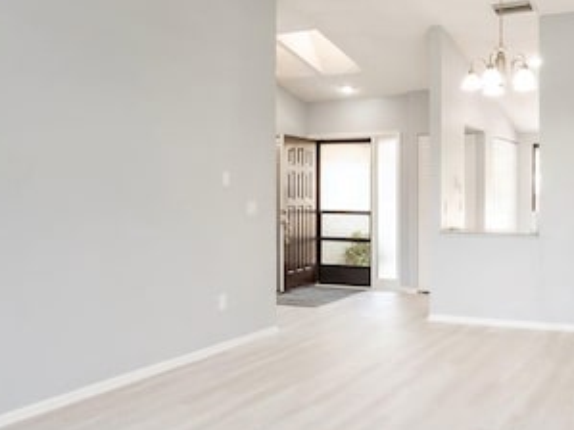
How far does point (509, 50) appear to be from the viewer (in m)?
6.96

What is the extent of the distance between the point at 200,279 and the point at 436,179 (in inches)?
96.9

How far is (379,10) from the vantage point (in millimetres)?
6301

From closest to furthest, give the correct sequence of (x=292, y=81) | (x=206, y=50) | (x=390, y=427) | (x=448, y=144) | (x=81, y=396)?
(x=390, y=427), (x=81, y=396), (x=206, y=50), (x=448, y=144), (x=292, y=81)

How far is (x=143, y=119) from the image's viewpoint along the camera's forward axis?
4849mm

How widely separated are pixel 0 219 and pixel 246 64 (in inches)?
98.2

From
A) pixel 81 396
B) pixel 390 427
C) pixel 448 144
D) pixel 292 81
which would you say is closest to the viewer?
pixel 390 427

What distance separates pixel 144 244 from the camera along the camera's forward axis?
194 inches

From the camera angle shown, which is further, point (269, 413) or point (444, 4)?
point (444, 4)

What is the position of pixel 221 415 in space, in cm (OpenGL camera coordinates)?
(-35, -111, -402)

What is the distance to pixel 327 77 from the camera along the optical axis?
8152 millimetres

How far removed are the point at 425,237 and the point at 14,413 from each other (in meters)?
5.26

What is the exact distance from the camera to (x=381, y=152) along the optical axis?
28.6ft

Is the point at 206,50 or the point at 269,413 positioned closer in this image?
the point at 269,413

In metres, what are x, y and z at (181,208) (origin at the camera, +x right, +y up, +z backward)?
(-0.75, 0.05, -5.20)

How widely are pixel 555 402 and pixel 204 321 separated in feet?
8.62

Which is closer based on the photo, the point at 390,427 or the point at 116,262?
the point at 390,427

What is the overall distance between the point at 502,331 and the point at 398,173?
3.03 metres

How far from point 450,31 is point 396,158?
7.50ft

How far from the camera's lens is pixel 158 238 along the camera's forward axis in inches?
197

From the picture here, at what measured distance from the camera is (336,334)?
6061 millimetres

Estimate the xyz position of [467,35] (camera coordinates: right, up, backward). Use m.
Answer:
(1.76, 1.75, -6.59)

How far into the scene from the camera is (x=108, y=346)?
15.3 ft
